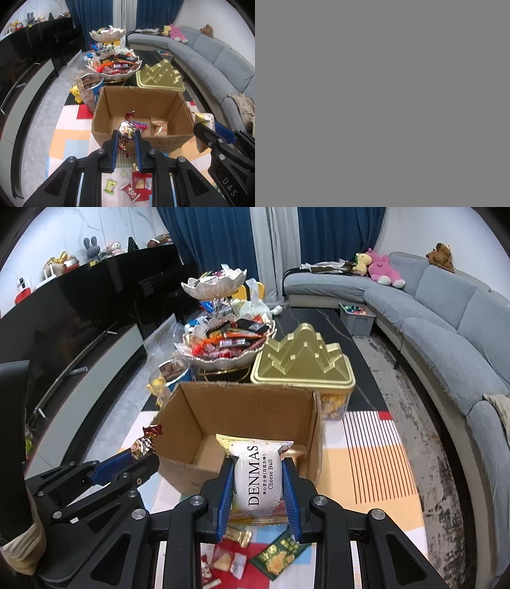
### Give me the depth of the tan packet at [160, 128]. (in mm) Answer in a sentence.
The distance between the lens and the tan packet at [160, 128] is 301mm.

### Which one is more in the foreground, the colourful patterned tablecloth at [70, 143] or the spot at [160, 43]? Answer in a sentence.
Of the two, the colourful patterned tablecloth at [70, 143] and the spot at [160, 43], the one nearest the camera is the colourful patterned tablecloth at [70, 143].

### Judging from the image, how far is the tan packet at [160, 128] from the open brown cardboard box at [142, 118] (mm)? Answer in a sentence.
In the real scene, the tan packet at [160, 128] and the open brown cardboard box at [142, 118] are separated by 91mm, point to point.

